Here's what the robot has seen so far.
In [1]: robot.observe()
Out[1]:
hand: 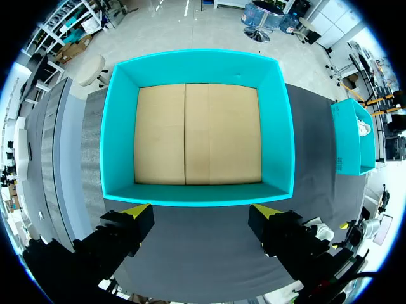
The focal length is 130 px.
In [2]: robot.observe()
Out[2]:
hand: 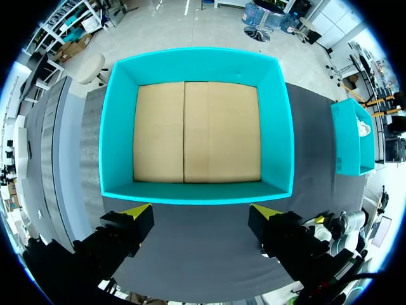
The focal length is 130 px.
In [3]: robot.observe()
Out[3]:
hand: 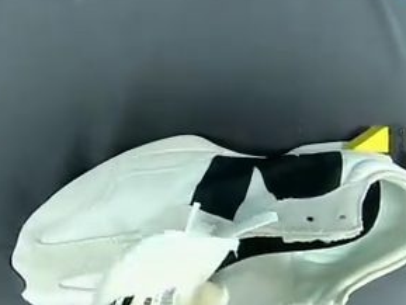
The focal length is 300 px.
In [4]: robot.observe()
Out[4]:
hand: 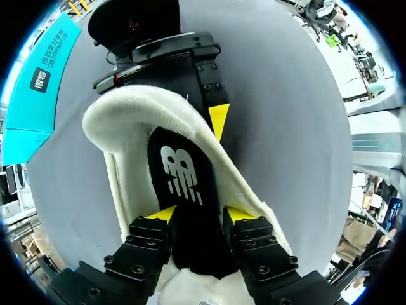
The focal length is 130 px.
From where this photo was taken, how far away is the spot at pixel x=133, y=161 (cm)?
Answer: 10.1 centimeters
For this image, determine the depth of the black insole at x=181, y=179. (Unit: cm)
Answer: 11.8 centimeters
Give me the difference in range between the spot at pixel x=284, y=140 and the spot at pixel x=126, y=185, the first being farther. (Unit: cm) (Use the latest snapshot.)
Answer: 6.2 centimeters
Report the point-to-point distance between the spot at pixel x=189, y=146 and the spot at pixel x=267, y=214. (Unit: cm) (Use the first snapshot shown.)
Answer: 27.9 centimeters
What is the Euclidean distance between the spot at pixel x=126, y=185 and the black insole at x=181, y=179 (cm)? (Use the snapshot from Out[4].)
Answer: 4.9 centimeters
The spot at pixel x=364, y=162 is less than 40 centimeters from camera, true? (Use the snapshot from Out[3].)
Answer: Yes
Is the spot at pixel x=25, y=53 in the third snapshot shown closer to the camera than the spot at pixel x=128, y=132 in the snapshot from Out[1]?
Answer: Yes
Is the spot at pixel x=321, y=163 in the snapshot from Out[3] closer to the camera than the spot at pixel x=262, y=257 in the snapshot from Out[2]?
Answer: Yes
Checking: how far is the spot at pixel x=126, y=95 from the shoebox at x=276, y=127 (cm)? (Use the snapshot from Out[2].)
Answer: 36.9 centimeters
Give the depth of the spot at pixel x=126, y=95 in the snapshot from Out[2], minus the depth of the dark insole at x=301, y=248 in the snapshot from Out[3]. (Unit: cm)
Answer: 8.3 centimeters
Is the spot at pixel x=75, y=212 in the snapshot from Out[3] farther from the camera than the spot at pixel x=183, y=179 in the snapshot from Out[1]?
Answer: No
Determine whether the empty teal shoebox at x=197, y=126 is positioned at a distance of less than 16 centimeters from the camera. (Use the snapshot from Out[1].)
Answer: No
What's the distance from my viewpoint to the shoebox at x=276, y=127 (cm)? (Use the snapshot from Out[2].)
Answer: 26.0 centimeters
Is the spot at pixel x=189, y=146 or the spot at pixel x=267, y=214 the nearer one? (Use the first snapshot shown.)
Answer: The spot at pixel x=267, y=214
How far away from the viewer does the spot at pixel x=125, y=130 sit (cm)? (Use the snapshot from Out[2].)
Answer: 29.5 centimeters
